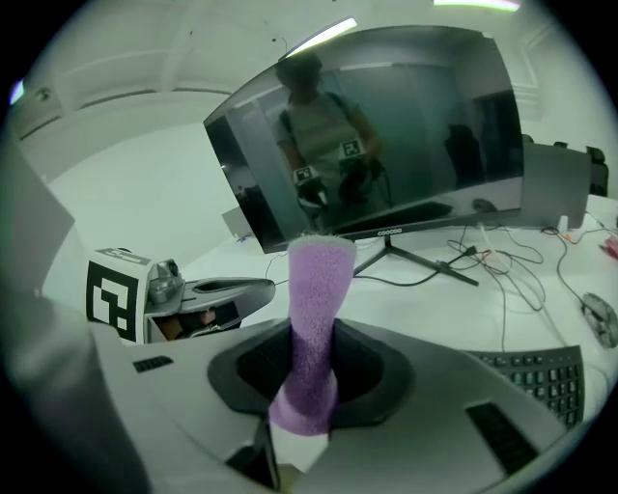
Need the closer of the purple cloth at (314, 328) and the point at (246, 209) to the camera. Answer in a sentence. Between the point at (246, 209) and the purple cloth at (314, 328), the nearer to the camera turns out to be the purple cloth at (314, 328).
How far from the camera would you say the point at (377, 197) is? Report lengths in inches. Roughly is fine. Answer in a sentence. Relative to the camera, the point at (377, 197) sits at a depth of 9 in.
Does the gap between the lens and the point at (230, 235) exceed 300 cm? No
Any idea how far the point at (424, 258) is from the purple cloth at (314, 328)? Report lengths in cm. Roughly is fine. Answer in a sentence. Measured in 3D, the distance from the point at (424, 258) to the purple cloth at (314, 328) is 34 cm.
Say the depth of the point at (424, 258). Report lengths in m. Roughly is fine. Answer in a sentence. The z-distance from the camera to the point at (424, 258) is 0.30 m.
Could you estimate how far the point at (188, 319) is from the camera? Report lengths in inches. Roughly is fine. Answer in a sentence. The z-distance from the camera to the point at (188, 319) is 4 in.
